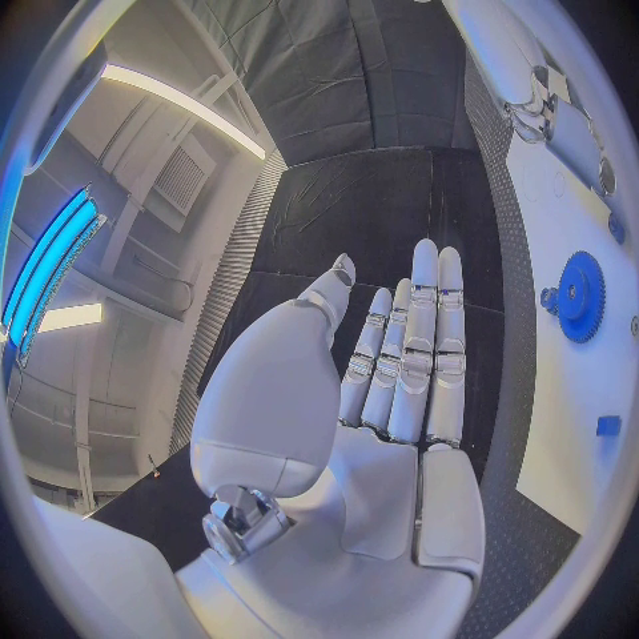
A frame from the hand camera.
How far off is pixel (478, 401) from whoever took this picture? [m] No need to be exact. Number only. 0.5
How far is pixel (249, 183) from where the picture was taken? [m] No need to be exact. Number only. 1.6
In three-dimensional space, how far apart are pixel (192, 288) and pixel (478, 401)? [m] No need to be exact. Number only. 2.0
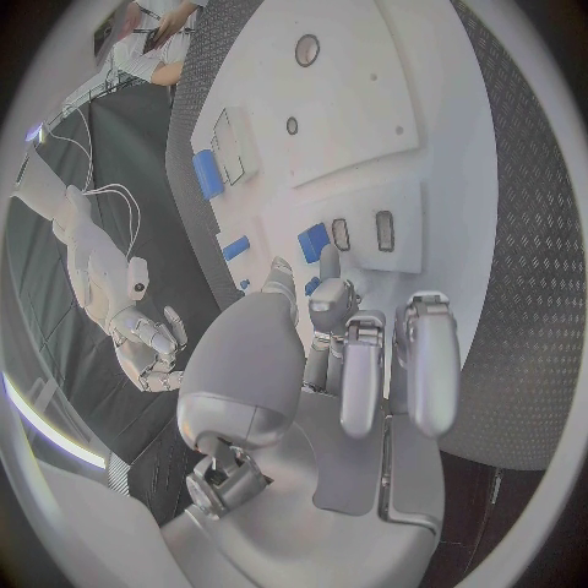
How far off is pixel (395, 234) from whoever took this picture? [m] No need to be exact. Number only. 0.1
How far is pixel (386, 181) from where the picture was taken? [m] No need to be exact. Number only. 0.1
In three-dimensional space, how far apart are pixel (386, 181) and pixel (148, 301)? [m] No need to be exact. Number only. 1.2
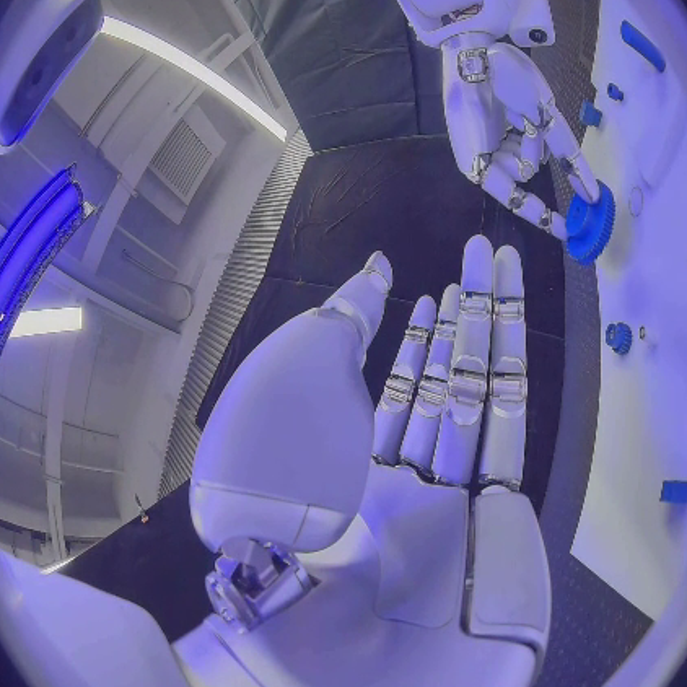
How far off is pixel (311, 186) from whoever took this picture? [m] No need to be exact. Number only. 1.1
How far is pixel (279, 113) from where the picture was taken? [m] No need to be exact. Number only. 1.9
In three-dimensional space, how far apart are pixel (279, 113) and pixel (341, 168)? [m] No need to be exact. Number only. 1.7
